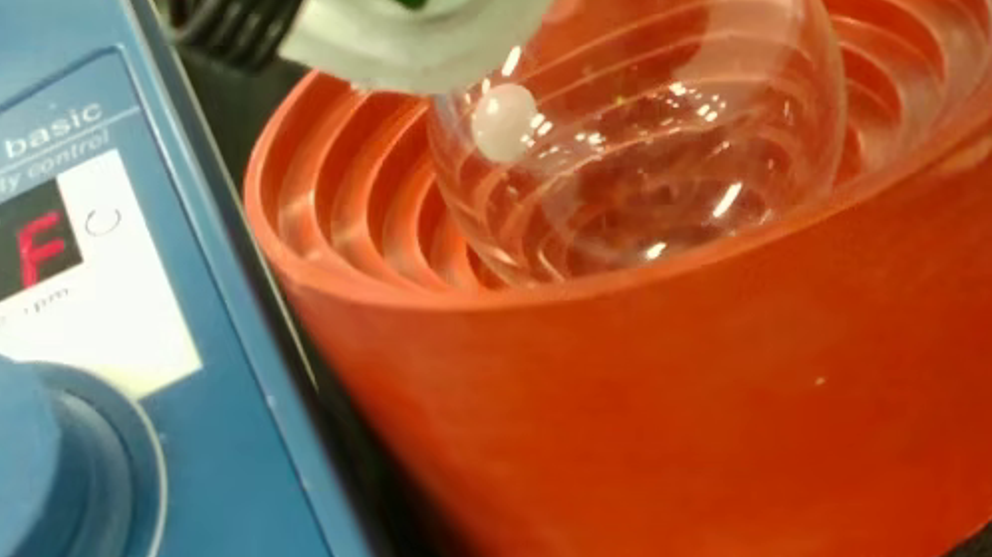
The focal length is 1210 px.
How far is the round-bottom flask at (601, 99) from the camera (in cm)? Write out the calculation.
Physical span ≈ 4.7 cm
Endpoints: (434, 158), (827, 20)
Span in the image = √((827 - 434)² + (158 - 20)²) = 417 px
Depth = focal length · physical span / span in the image = 1210 · 4.7 / 417 = 13.6 cm
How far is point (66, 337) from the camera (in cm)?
14.2
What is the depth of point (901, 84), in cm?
14.2
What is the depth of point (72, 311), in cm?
14.4
